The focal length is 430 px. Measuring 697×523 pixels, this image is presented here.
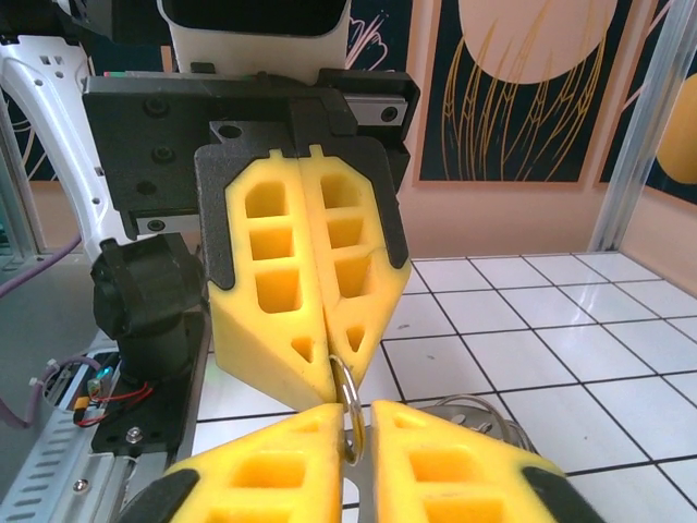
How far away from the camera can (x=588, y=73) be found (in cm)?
69.9

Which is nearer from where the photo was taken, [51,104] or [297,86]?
[297,86]

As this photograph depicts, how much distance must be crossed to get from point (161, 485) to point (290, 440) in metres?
0.021

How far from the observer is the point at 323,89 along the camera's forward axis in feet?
0.435

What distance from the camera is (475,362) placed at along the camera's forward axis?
48.6 centimetres

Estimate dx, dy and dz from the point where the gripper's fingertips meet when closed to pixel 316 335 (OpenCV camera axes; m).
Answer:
(-0.010, -0.018, 0.008)

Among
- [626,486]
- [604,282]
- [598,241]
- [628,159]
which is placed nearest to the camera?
[626,486]

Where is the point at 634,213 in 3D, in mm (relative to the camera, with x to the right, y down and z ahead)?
(536, -99, 798)

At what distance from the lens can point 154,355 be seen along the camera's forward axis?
1.309 feet

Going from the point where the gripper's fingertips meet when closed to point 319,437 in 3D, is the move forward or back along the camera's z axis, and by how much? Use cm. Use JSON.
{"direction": "back", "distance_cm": 2.0}

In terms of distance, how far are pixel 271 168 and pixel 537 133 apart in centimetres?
73.5

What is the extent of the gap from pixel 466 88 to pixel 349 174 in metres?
0.642

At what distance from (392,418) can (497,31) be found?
2.353 feet

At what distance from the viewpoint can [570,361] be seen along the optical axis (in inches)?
19.47

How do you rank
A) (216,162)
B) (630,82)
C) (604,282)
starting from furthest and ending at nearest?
(630,82) > (604,282) > (216,162)

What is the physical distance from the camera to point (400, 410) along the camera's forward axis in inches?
3.28

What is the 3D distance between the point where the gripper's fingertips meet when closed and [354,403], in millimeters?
5

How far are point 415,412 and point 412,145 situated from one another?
66.8cm

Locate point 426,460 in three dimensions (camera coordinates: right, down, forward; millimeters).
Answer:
(13, 32, 71)

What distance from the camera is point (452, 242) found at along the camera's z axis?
30.93 inches

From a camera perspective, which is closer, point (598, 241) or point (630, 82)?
point (630, 82)

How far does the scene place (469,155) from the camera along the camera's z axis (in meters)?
0.727

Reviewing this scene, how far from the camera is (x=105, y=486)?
1.081 ft

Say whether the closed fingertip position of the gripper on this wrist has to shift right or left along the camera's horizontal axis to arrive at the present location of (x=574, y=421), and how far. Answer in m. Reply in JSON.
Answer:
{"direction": "right", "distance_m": 0.218}

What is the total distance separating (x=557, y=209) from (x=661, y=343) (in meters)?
0.338

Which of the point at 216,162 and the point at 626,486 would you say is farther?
the point at 626,486

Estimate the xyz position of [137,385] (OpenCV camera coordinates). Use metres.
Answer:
(-0.202, 0.114, 0.411)
